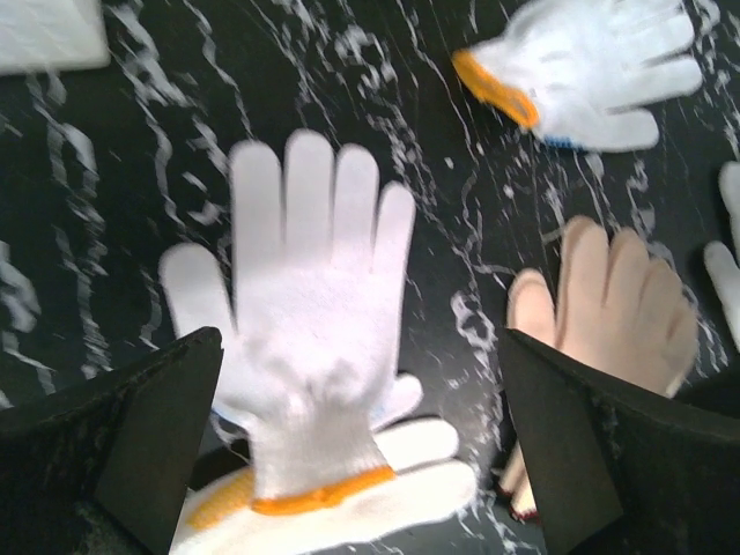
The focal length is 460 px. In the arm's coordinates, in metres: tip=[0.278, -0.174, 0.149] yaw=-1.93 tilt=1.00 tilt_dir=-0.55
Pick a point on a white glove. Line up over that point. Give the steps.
White glove: at (720, 263)
Where the gripper would land: (300, 333)
Gap right in the image ≈ 0.333 m
Gap up in the image ≈ 0.055 m
Image right, in the arm's axes = (cos(yaw), sin(yaw)) = (cos(-1.93), sin(-1.93)) = (-0.352, -0.936)
Image up, in the arm's axes = (-sin(yaw), cos(yaw)) = (0.936, -0.352)
Move = gap right · image right + gap up · image up = 0.333 · (-0.352, -0.936) + 0.055 · (0.936, -0.352) = (-0.066, -0.331) m
New position = tip + move = (0.278, -0.174) + (-0.066, -0.331) = (0.212, -0.505) m
Distance to move = √((-0.066)² + (-0.331)²) = 0.338 m
Lined up before the move (within 0.02 m)? 0.338 ≥ 0.02, so no
